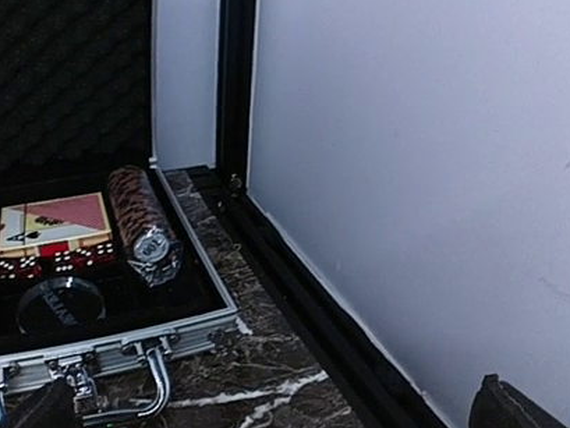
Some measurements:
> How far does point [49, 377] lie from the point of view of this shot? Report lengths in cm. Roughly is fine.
It's 24 centimeters away.
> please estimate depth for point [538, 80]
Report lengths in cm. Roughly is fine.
I'd say 20 centimeters.
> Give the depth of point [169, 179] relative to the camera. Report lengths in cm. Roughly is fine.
Maybe 47 centimeters.
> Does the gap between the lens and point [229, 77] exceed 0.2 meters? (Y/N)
Y
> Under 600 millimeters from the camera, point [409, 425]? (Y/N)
Y
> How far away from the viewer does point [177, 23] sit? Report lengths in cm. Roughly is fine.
Roughly 44 centimeters from the viewpoint.
